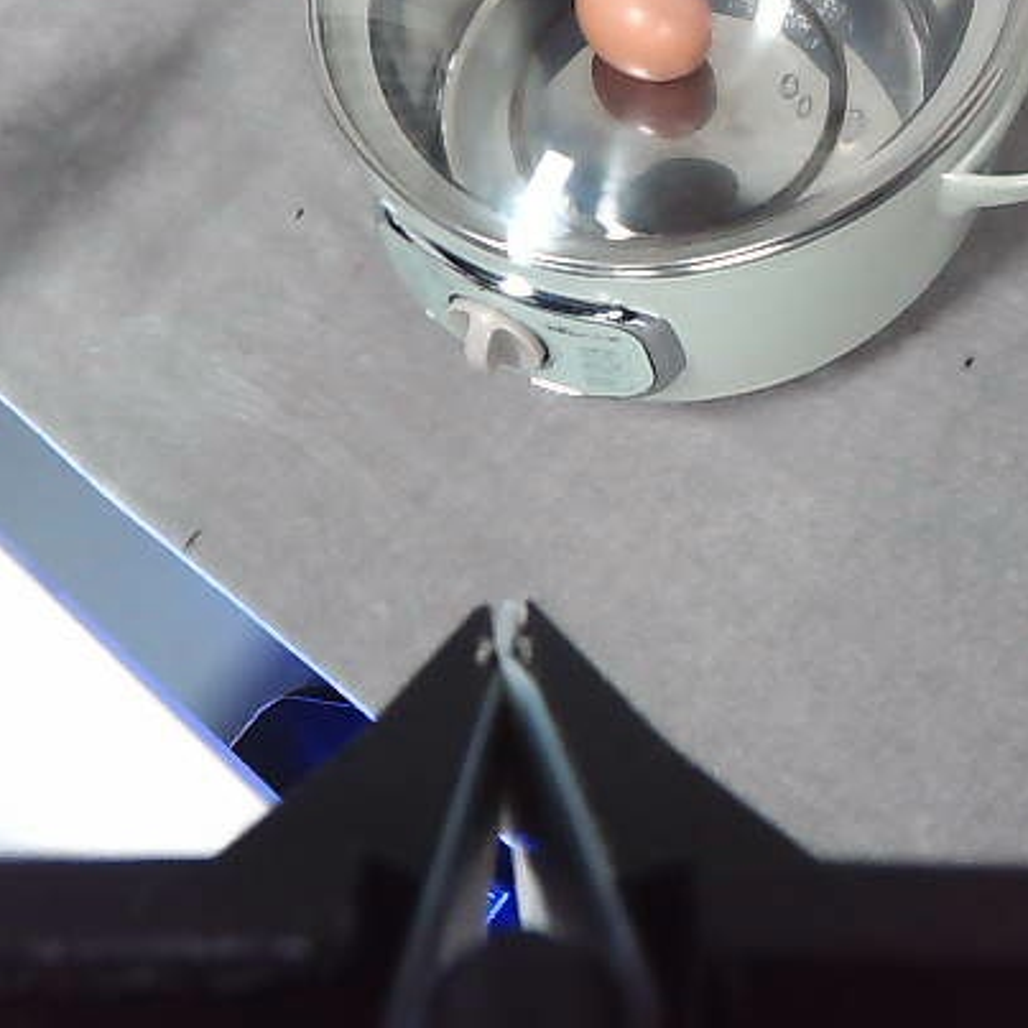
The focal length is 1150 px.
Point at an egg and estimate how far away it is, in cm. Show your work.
Position in the image: (646, 26)
Endpoints: (583, 30), (711, 26)
Span in the image = √((711 - 583)² + (30 - 26)²) = 128 px
Actual span ≈ 4.8 cm
Depth = focal length · actual span / span in the image = 1150 · 4.8 / 128 = 43.1 cm
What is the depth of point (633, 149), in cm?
48.0
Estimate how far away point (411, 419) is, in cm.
49.6
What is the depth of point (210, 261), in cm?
54.0
